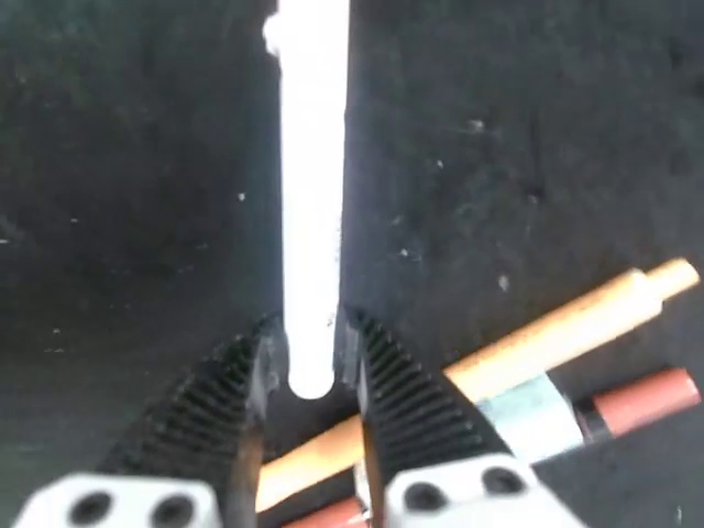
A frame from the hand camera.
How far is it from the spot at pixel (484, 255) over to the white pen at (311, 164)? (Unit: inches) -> 2.0 inches
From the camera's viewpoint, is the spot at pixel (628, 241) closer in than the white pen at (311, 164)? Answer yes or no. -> No
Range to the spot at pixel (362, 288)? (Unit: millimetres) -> 127 millimetres
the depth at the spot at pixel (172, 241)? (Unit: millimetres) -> 119 millimetres
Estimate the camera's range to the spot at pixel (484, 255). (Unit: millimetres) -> 125 millimetres
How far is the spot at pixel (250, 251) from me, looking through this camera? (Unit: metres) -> 0.122 metres
